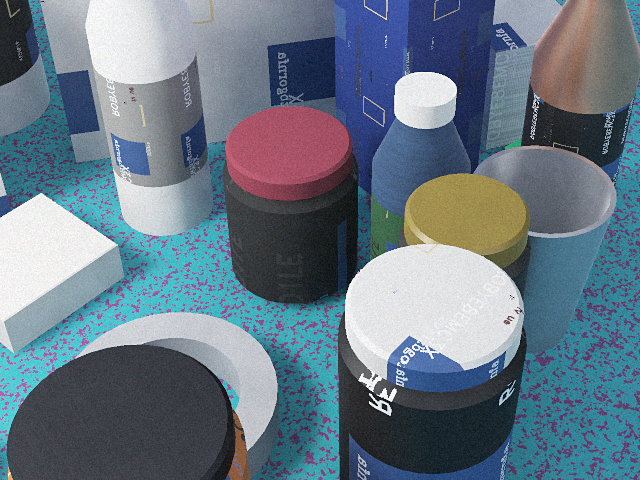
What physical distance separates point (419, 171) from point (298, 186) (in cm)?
7.1

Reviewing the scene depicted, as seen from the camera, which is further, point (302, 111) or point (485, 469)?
point (302, 111)

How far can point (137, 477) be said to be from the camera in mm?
364

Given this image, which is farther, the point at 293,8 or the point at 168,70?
the point at 293,8

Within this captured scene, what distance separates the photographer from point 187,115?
614 mm

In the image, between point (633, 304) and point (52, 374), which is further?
point (633, 304)

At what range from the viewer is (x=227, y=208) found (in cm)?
59.3

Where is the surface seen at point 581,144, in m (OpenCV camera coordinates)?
(0.144, -0.053, 0.576)

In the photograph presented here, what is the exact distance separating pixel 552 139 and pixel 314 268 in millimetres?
151

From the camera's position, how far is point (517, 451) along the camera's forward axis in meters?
0.536

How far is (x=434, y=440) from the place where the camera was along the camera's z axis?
0.405 m

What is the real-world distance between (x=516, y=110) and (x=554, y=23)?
0.490ft

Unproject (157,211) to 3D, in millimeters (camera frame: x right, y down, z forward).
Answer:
(-101, -18, 649)

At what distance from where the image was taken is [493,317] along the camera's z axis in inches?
15.73

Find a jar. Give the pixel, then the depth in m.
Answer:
(429, 367), 0.383 m

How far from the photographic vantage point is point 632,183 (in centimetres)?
69.2

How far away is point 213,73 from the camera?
695 millimetres

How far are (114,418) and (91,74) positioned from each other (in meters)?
0.347
